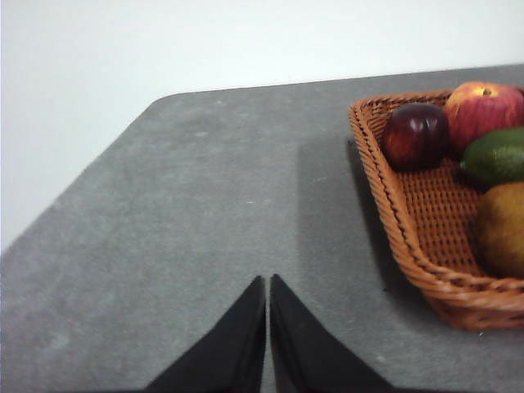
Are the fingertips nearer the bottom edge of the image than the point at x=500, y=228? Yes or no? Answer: yes
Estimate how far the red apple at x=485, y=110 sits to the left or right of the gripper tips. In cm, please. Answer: right: 19.5
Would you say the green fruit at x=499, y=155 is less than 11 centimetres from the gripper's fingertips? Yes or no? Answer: no
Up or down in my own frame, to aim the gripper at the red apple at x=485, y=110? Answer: up
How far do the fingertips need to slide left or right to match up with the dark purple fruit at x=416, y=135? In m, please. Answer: right: 0.135
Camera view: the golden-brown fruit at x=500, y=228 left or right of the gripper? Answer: right
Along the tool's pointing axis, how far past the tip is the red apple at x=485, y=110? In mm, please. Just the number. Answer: 239
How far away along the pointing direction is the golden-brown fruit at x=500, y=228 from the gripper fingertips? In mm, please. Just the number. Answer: 111
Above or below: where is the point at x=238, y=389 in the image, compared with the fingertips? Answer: below
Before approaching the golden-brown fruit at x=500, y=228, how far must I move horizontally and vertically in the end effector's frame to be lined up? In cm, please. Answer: right: 14.7; down: 3.1
